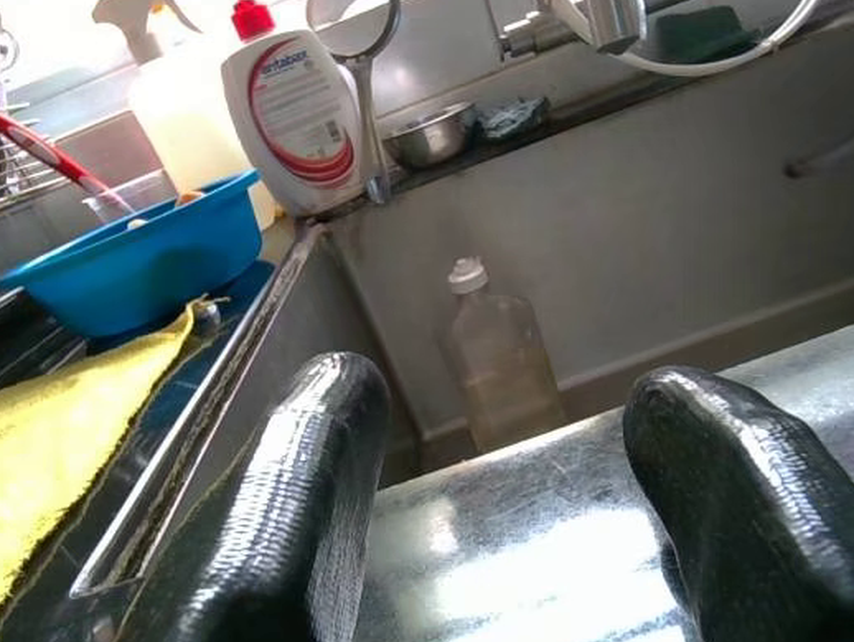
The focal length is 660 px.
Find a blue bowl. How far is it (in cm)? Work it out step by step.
Location: (119, 278)
Edges: (45, 306), (255, 224)
Apparent size = sqrt((255 - 45)^2 + (306 - 224)^2) = 225 px
Actual size: about 13.4 cm
Distance = focal length * actual size / apparent size = 660 * 13.4 / 225 = 39.3 cm
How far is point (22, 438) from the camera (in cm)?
28.6
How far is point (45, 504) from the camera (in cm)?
21.2
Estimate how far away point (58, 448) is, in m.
0.255
